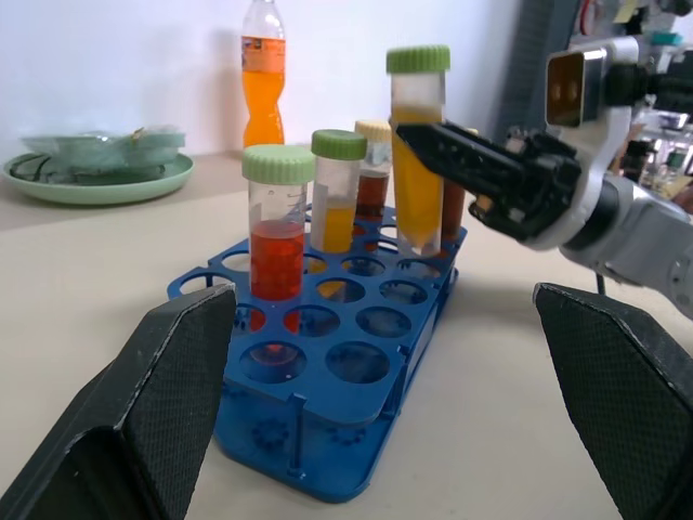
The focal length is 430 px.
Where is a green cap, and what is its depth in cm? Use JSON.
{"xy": [279, 165], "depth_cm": 18.9}
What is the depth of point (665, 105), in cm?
19.9
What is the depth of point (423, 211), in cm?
24.9
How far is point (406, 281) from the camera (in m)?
0.26
